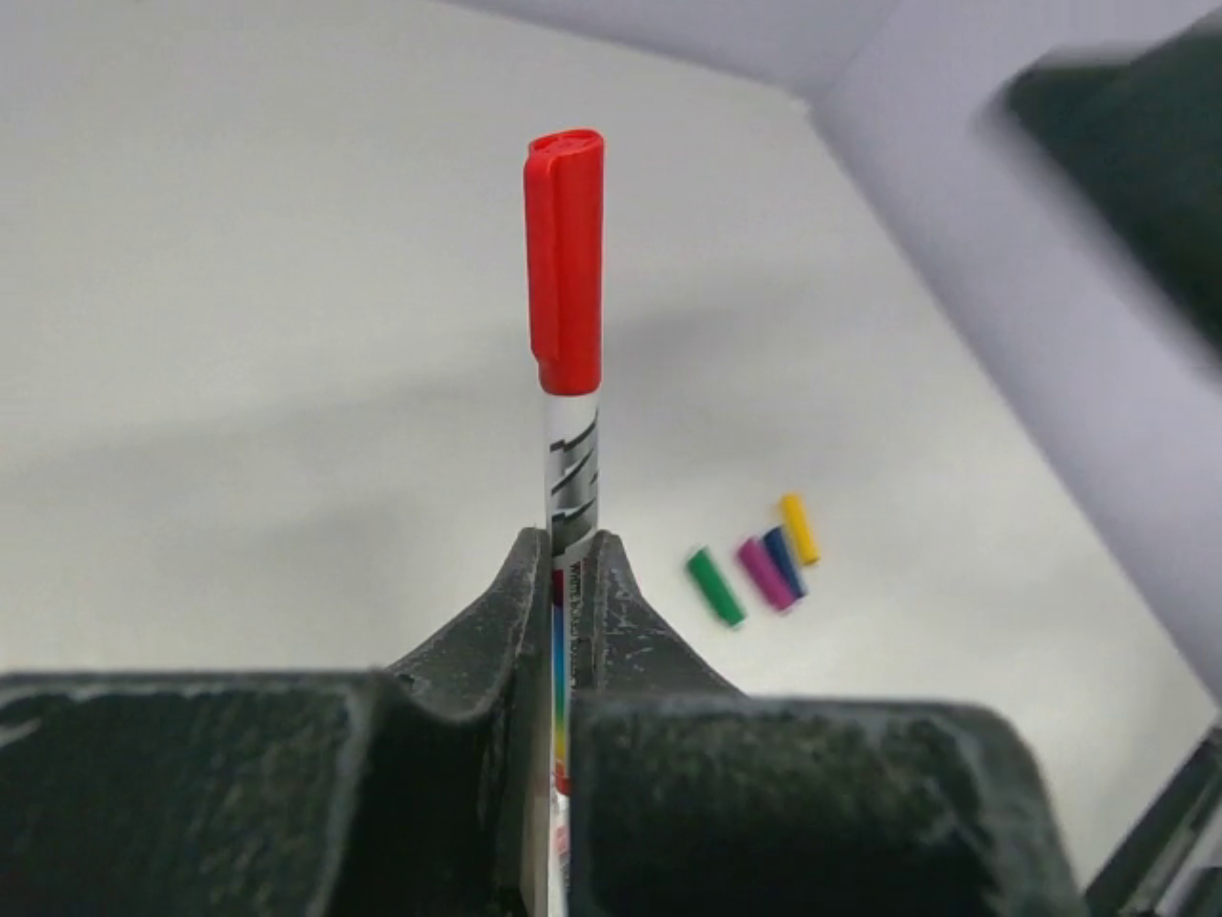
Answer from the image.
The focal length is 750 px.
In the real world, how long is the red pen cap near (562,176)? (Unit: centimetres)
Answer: 4.2
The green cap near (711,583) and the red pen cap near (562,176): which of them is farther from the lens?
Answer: green cap
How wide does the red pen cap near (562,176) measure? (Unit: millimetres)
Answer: 12
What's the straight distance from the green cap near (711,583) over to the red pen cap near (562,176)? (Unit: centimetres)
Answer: 29.1
